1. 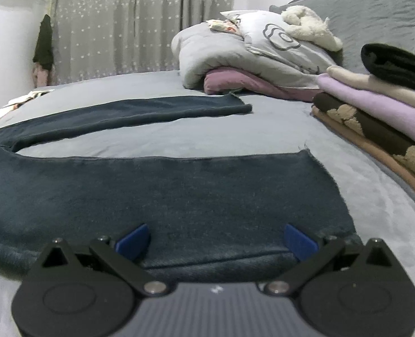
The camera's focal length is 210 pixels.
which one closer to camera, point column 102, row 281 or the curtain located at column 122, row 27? point column 102, row 281
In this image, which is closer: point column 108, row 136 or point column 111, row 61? point column 108, row 136
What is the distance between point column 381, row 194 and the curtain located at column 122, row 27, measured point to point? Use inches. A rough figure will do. 110 inches
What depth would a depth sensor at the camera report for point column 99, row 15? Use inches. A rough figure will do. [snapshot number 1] 71 inches
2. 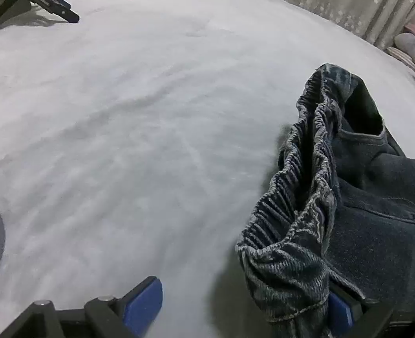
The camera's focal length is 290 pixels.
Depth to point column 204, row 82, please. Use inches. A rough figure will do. 14 inches
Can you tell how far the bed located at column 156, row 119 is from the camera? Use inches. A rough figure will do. 11 inches
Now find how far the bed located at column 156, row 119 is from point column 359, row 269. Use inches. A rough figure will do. 9 inches
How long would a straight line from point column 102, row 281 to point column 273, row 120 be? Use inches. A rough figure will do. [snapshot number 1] 16 inches
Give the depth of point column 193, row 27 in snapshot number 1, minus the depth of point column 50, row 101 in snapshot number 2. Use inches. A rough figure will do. 21 inches
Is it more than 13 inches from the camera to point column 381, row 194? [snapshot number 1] nope
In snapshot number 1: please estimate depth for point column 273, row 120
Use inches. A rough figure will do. 16 inches
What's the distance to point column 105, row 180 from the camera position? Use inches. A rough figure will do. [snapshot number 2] 8 inches
